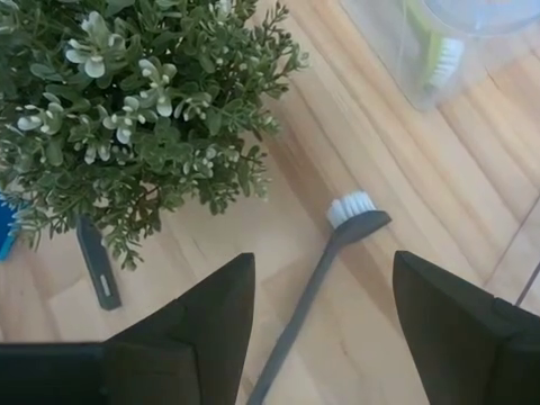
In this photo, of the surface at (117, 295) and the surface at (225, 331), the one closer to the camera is the surface at (225, 331).
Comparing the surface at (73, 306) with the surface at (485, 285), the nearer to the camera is the surface at (485, 285).
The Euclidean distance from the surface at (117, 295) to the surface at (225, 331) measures 29.3 cm.
